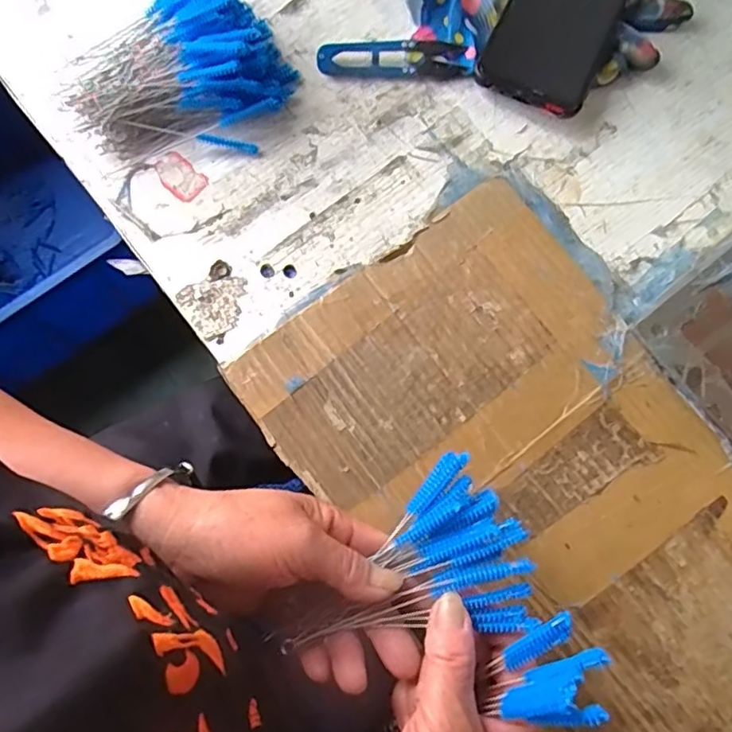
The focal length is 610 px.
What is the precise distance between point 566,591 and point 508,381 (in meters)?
0.12

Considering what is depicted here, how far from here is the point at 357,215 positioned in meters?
0.40

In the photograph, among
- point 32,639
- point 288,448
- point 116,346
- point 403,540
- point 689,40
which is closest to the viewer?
point 32,639

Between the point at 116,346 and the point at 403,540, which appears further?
the point at 116,346

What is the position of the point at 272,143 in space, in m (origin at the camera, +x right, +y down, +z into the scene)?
(-0.063, -0.149, 0.406)

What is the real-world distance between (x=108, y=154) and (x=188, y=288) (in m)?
0.11

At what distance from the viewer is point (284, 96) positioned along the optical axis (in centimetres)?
41.1

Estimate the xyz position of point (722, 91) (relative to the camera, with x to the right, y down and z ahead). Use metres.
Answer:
(0.254, -0.195, 0.431)

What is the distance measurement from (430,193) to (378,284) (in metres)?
0.07

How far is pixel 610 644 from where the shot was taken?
33.9 centimetres

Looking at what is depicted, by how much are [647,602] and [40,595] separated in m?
0.31

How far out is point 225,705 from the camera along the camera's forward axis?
0.711 ft

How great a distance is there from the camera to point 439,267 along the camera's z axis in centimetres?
38.8

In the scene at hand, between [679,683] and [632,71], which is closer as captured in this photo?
[679,683]

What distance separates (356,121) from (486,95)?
0.308ft

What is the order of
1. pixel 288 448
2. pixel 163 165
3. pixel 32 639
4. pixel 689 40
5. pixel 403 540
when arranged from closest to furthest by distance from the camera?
pixel 32 639 → pixel 403 540 → pixel 288 448 → pixel 163 165 → pixel 689 40

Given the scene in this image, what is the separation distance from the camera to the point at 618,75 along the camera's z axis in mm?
425

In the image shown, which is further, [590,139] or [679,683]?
[590,139]

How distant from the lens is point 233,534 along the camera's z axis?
0.913ft

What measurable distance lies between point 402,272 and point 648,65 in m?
0.23

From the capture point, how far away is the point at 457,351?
1.237 ft

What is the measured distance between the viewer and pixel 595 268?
0.40 metres

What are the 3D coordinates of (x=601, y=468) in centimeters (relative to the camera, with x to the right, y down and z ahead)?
(14.1, 6.1, 36.3)
